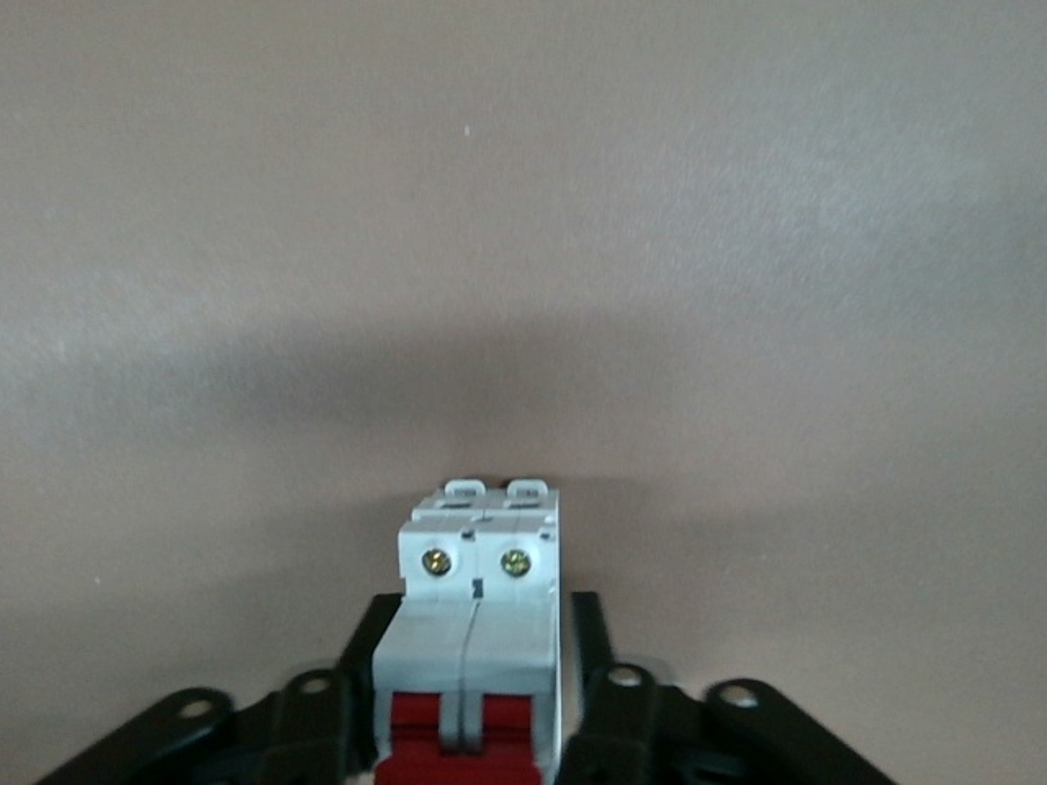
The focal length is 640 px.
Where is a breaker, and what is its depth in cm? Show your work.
Pixel: (476, 632)
Opposite edges: (386, 632), (558, 632)
Apparent size = 558 - 386 = 172 px
Physical size ~ 3.6 cm
Depth = focal length * physical size / apparent size = 640 * 3.6 / 172 = 13.4 cm
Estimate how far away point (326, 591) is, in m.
0.189
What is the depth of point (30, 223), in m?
0.179
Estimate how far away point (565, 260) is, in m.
0.170
